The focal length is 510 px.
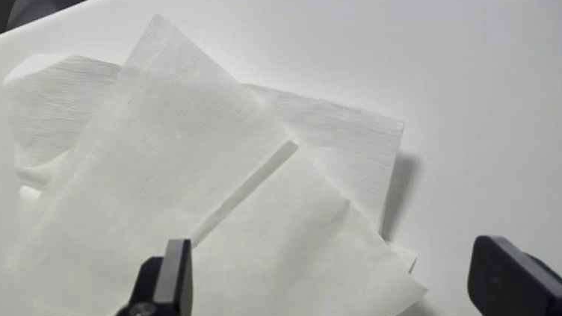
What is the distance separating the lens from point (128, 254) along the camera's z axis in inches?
10.73

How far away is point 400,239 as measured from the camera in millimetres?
219

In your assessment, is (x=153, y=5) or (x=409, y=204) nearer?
(x=409, y=204)

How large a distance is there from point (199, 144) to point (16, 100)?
0.388ft

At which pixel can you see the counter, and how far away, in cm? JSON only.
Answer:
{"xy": [513, 43], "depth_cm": 19.0}

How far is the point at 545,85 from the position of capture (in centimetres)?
18.9

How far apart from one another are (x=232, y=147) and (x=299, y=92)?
4.1 cm

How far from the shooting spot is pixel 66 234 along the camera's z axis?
28.7cm

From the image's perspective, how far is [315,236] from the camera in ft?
0.751

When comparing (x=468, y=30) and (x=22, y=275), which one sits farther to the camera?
(x=22, y=275)

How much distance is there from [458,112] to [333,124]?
4.7cm

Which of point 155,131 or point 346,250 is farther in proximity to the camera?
point 155,131

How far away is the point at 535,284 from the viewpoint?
0.130 meters

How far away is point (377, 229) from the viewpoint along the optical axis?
0.719ft

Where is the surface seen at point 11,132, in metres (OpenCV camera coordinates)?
(-0.157, -0.015, 0.285)

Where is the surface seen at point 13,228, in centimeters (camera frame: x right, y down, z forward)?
(-16.9, 4.5, 30.5)

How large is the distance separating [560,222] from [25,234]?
11.04 inches

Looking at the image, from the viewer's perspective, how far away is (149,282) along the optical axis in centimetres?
13.0
